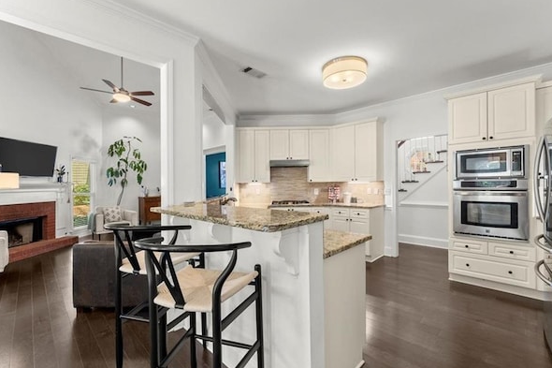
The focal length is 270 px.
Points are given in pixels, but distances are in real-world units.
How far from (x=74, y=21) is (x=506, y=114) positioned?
449 centimetres

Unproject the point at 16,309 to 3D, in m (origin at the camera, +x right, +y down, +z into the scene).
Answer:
(-2.73, 1.32, 2.82)

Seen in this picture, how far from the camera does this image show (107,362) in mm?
1987

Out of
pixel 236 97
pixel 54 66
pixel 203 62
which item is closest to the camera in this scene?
pixel 203 62

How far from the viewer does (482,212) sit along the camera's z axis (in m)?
3.33

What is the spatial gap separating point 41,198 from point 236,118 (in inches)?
170

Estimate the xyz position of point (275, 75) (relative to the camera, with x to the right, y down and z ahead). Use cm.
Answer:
(0, -154, 383)

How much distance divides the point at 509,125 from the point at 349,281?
9.88 feet

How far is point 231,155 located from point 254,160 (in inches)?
18.9

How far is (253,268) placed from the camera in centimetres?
175

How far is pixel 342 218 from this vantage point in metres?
4.95

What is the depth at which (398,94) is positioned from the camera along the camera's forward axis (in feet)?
15.3

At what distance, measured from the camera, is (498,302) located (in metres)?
2.91

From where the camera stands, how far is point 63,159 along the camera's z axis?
6.07m

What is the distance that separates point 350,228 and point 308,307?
3605mm

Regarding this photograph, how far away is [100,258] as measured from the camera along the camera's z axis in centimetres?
277

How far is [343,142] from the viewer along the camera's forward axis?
5.33 meters

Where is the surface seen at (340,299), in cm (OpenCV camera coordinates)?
(41, 73, 168)

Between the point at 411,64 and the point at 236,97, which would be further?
the point at 236,97

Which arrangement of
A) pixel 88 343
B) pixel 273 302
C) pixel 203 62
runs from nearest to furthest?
pixel 273 302, pixel 88 343, pixel 203 62

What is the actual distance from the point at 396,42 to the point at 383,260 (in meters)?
3.38

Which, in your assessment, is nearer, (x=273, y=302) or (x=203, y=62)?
(x=273, y=302)

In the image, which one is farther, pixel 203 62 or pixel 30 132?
pixel 30 132
